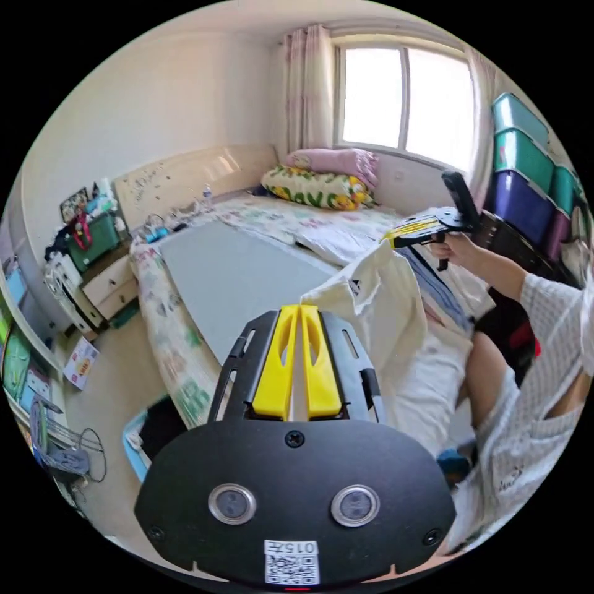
estimated depth of the spot at pixel <339, 224> - 88.4 centimeters
est. distance the spot at pixel <221, 265> to the spot at pixel <369, 174> - 128.5 centimeters
farther of the spot at pixel <256, 283> and the spot at pixel <211, 352> - the spot at pixel <256, 283>
3D dist the spot at pixel <211, 352> to the spot at pixel <270, 291> - 23.0 centimeters
